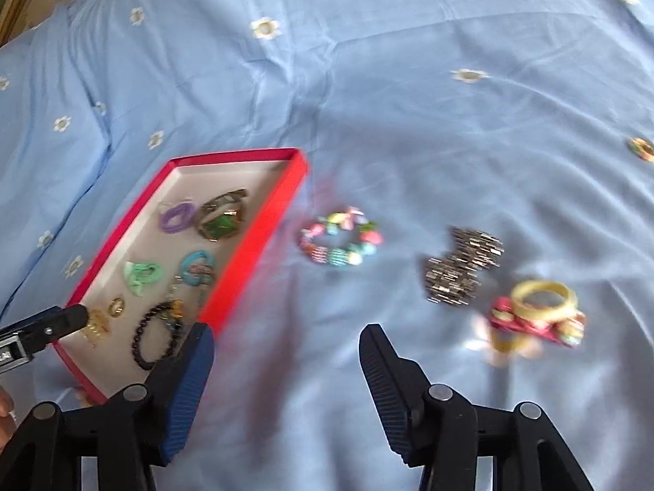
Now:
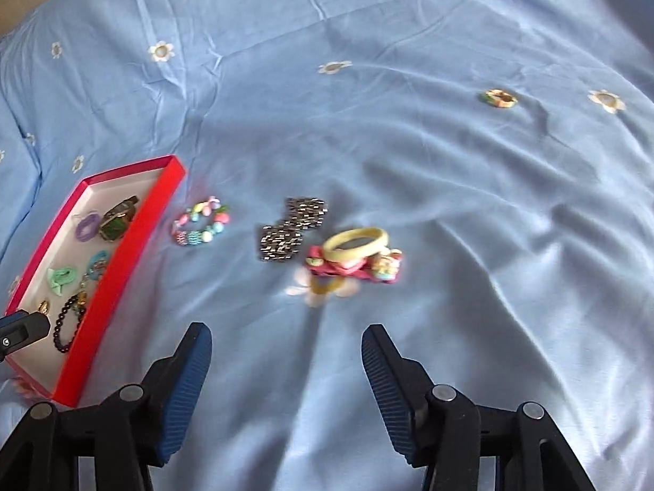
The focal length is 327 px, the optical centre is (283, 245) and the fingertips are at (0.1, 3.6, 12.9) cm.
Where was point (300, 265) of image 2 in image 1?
[477, 313]
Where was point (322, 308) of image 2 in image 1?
[508, 370]
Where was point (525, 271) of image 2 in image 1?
out of view
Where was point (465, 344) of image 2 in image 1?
[629, 417]
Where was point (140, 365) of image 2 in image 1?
[275, 417]
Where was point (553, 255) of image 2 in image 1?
out of view
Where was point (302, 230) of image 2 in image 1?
[475, 270]
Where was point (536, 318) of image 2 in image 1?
out of view
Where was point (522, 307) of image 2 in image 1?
out of view
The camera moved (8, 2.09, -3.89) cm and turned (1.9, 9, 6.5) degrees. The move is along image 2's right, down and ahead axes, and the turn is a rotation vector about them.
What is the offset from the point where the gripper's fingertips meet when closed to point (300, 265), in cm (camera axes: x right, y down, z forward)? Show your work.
In image 1: (477, 313)
Lens distortion: too large to triangulate
Depth ≈ 21.7 cm
Right of the camera = (x - centre x) * depth / focal length = (300 - 283) * 21.7 / 327 = 1.1 cm
Down from the camera = (y - centre y) * depth / focal length = (265 - 245) * 21.7 / 327 = 1.3 cm
Offset = (right, down, depth) - fingertips = (1.1, 1.3, 21.7) - (0.1, 3.6, 12.9) = (1.0, -2.3, 8.8) cm
Would closing now pinch that exact spot? no
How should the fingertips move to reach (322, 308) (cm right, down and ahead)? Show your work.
In image 1: (508, 370)
Lens distortion: too large to triangulate
Depth ≈ 18.6 cm
Right of the camera = (x - centre x) * depth / focal length = (322 - 283) * 18.6 / 327 = 2.2 cm
Down from the camera = (y - centre y) * depth / focal length = (308 - 245) * 18.6 / 327 = 3.6 cm
Offset = (right, down, depth) - fingertips = (2.2, 3.6, 18.6) - (0.1, 3.6, 12.9) = (2.1, 0.0, 5.7) cm
Would closing now pinch that exact spot? no
